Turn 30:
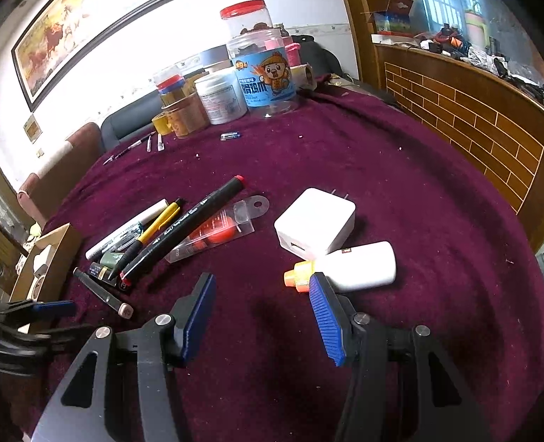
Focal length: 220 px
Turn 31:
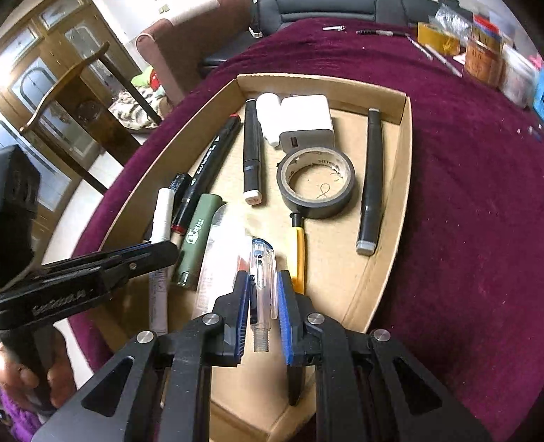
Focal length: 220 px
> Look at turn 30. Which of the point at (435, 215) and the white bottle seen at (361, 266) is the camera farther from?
The point at (435, 215)
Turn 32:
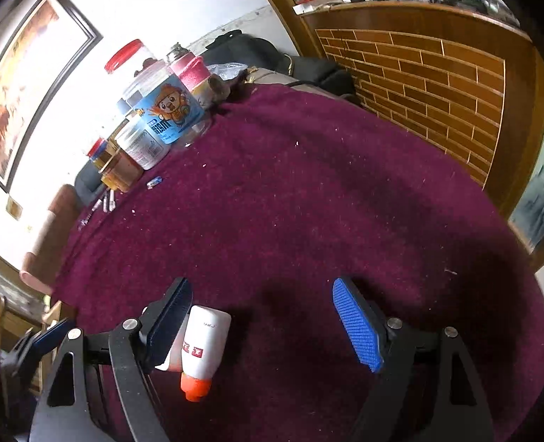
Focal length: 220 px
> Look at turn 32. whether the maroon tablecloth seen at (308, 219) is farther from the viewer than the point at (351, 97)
Nope
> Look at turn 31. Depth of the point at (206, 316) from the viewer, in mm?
About 76 mm
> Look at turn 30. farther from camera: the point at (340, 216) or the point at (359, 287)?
The point at (340, 216)
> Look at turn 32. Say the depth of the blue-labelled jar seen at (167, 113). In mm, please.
About 291 mm
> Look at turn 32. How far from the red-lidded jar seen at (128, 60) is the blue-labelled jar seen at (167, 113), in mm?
About 128 mm
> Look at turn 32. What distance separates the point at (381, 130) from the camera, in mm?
About 148 mm
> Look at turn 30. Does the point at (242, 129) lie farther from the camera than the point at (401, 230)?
Yep
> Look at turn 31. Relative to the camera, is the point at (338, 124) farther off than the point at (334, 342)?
Yep
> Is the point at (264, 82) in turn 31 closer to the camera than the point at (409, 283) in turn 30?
Nope
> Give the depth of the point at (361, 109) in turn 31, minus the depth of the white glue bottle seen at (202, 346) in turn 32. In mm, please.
76 mm
